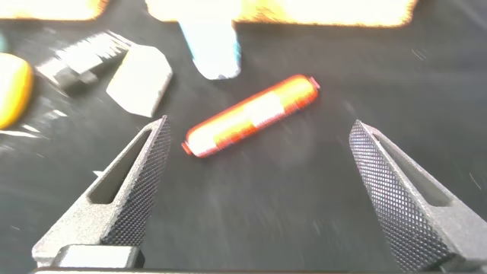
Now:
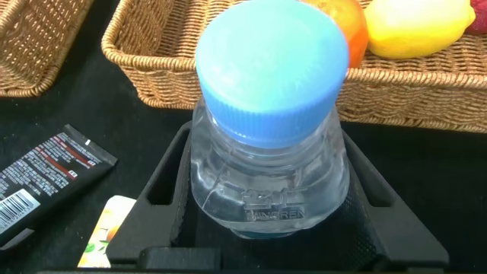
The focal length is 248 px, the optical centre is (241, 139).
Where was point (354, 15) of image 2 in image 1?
out of view
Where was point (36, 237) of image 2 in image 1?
[95, 84]
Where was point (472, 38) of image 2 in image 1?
out of view
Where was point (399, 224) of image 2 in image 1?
on the gripper
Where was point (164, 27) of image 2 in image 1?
out of view
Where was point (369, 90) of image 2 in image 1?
out of view
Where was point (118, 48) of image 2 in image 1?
out of view
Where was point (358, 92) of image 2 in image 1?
out of view
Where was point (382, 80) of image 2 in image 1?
out of view
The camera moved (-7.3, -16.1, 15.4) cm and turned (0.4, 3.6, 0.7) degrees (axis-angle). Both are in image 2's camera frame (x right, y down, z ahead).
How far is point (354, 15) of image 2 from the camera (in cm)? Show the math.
In image 1: out of view, so can't triangulate
Estimated depth ≈ 17.8 cm
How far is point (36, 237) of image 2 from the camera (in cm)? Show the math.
In image 1: (95, 84)
Lens distortion: small
Corrected for the turn = (95, 84) rotated by (-0.4, -3.6, -0.7) degrees = (73, 86)
Parallax in y = 86 - 237 = -151 px
Pixels from centre = 86 - 139 = -53 px
Depth = (focal length · move down - pixels from centre · move ahead) / parallax = (248 · (-16.1) - (-53) · 15.4) / (-151) = (-3992.8 - (-816.2)) / (-151) = -3176.6 / (-151) = 21.0 cm
